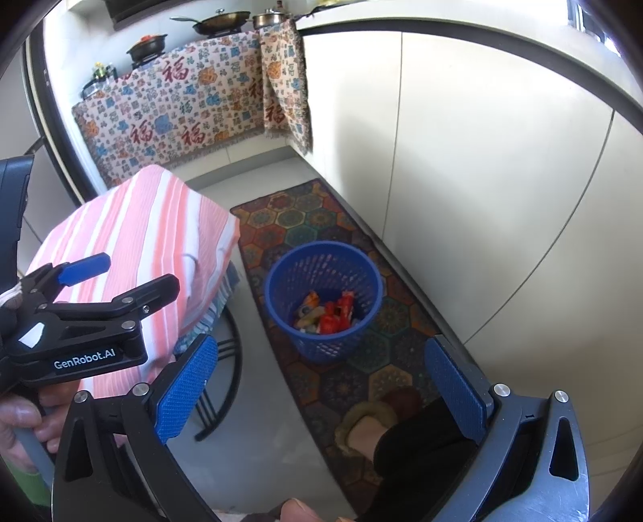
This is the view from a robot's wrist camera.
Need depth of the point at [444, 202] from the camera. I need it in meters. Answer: The depth is 0.434 meters.
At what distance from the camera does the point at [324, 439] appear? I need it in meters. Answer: The point at [324, 439] sits about 0.519 meters away.
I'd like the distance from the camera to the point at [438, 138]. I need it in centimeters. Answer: I'd say 37.1 centimeters.
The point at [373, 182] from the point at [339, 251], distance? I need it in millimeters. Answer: Close to 248 millimeters.
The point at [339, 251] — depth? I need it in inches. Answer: About 22.3 inches from the camera.
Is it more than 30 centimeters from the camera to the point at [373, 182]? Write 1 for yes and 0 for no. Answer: 1
